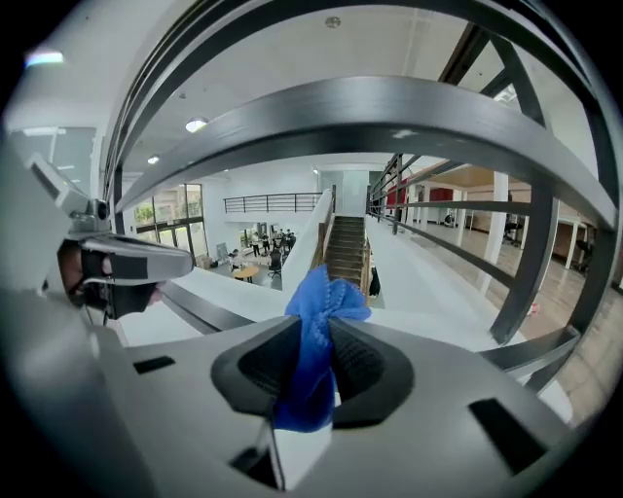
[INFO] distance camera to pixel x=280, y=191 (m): 6.83
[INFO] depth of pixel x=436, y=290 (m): 0.45
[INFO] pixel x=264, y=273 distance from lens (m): 6.73
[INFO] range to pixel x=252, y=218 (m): 7.36
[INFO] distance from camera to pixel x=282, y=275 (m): 2.46
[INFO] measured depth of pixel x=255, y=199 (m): 7.21
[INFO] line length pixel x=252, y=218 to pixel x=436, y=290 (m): 7.97
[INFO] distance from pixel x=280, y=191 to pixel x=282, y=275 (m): 5.49
